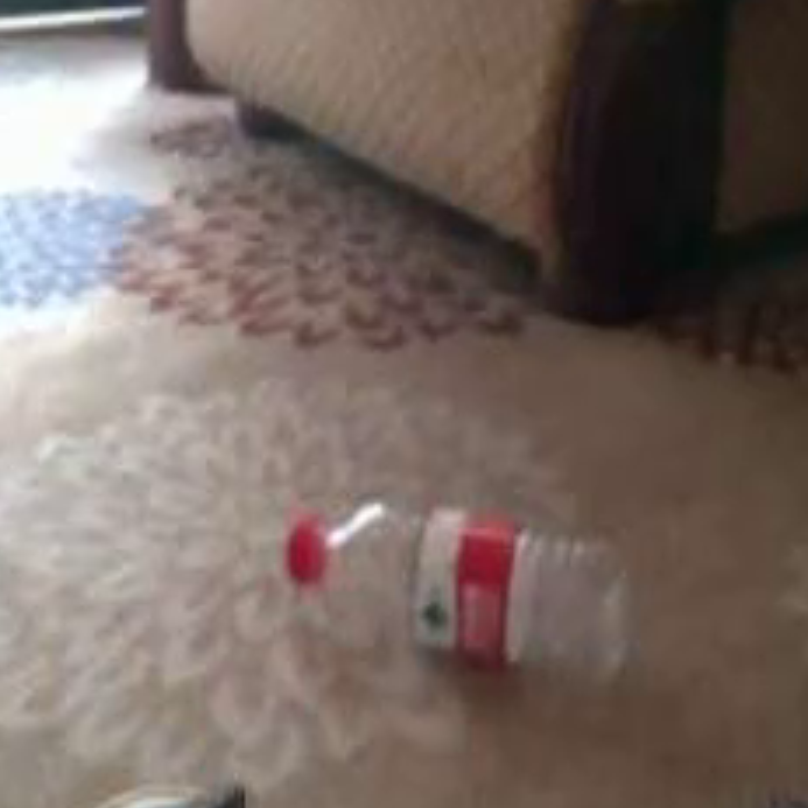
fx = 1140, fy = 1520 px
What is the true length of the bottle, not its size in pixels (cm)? 21.4 cm
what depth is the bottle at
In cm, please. 66.2 cm
